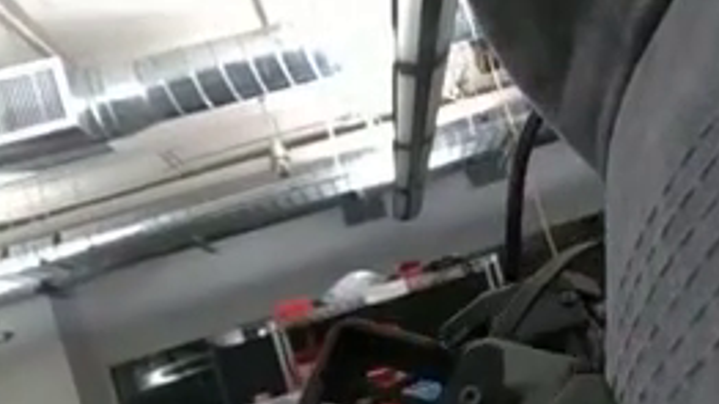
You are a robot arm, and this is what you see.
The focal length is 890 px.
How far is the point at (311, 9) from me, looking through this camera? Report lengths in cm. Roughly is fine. It's 418 centimetres away.
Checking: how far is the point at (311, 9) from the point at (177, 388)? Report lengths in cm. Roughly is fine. Approximately 256 centimetres.
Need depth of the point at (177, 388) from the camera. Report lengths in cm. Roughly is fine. Looks like 554 centimetres.
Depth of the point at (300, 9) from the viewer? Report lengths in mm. About 4162 millimetres from the camera.
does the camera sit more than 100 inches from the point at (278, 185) Yes
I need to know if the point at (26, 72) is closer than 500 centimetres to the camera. Yes
